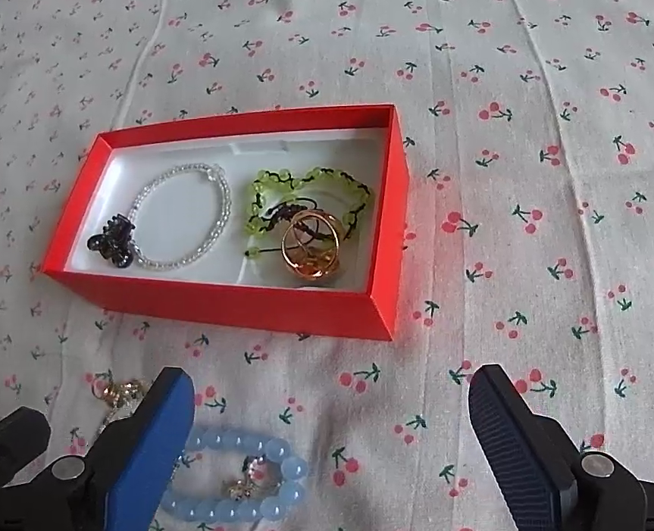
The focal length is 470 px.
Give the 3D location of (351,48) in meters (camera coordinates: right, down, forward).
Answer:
(0.015, -0.137, 0.273)

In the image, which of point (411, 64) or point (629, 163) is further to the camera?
point (411, 64)

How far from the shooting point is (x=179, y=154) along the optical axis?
0.788 feet

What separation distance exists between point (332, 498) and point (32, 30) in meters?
0.531

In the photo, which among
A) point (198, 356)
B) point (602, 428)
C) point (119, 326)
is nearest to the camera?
point (602, 428)

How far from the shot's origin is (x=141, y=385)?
232mm

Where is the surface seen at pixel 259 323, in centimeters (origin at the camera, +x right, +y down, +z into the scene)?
(-3.1, 2.7, 21.6)

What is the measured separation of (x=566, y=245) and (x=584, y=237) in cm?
1.1

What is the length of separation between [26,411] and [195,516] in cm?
10.1

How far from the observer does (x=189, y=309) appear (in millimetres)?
215

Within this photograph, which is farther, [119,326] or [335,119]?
[119,326]

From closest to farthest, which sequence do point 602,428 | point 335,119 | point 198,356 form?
point 602,428
point 335,119
point 198,356

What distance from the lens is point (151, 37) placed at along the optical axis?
1.133 feet

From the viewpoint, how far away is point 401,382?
19.8 cm

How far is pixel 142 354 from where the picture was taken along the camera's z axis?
239mm

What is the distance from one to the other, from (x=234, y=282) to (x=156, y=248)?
5.0cm

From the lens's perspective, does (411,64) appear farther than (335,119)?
Yes

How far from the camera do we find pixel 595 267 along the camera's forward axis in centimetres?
19.2

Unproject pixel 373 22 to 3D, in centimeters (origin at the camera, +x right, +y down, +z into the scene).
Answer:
(3.1, -16.6, 28.7)

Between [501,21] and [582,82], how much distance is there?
7.5 centimetres

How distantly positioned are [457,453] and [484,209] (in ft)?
0.381

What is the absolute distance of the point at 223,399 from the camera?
21.9cm

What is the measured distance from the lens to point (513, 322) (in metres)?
0.197
